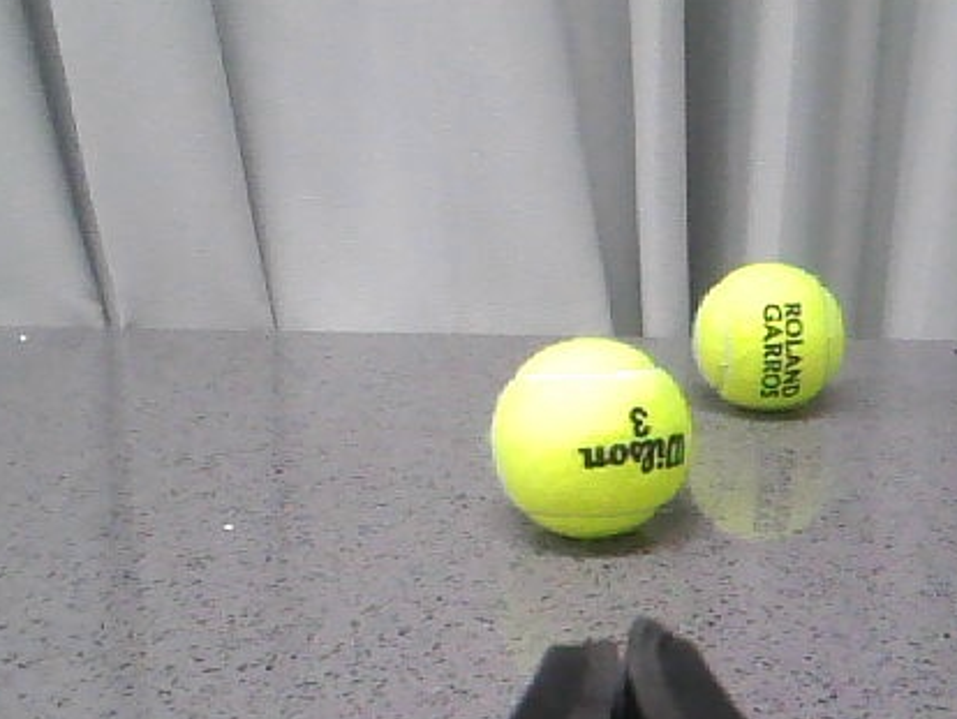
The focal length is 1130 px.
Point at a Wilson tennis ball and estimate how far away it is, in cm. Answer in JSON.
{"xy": [588, 433], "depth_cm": 35.6}
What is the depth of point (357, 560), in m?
0.377
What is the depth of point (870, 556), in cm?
37.9
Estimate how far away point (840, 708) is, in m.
0.294
